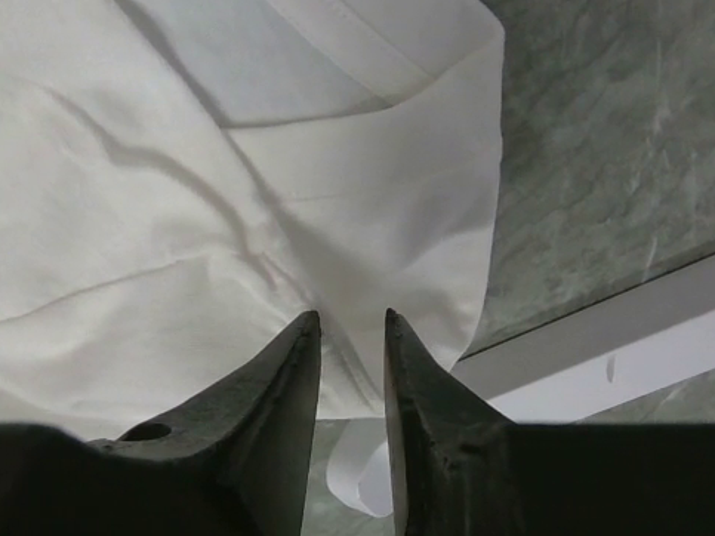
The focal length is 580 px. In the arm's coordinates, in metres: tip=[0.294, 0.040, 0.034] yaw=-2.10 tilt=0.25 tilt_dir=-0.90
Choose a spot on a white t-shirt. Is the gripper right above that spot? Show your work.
White t-shirt: pixel (184, 125)
Going straight down, the gripper lands at: (347, 282)
Gap right in the image: about -0.036 m
Gap up in the image: about 0.048 m
Image right, in the arm's axes = (cos(yaw), sin(yaw)) = (cos(-2.10), sin(-2.10)) = (-0.505, -0.863)
Image up, in the arm's axes = (-sin(yaw), cos(yaw)) = (0.863, -0.505)
Move = gap right * image right + gap up * image up = -0.036 * (-0.505, -0.863) + 0.048 * (0.863, -0.505) = (0.060, 0.007) m
Target = tip + move = (0.294, 0.040) + (0.060, 0.007) = (0.354, 0.047) m
Distance to move = sqrt(0.060^2 + 0.007^2) = 0.060 m
Lined up (within 0.02 m)? 0.060 >= 0.02, so no
